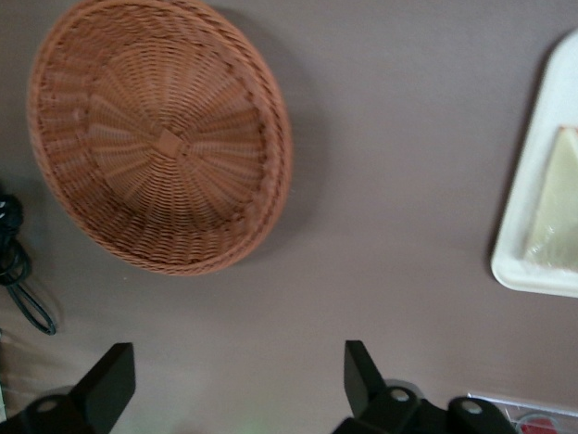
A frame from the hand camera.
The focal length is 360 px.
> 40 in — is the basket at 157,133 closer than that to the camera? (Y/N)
Y
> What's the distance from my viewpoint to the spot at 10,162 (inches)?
Approximately 18.7 in
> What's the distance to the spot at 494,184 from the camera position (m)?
Approximately 0.378 m
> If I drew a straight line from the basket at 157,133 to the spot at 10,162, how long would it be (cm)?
Approximately 23.0 cm
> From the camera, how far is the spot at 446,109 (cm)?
Approximately 36.2 cm
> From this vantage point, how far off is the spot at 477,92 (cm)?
Approximately 35.2 cm
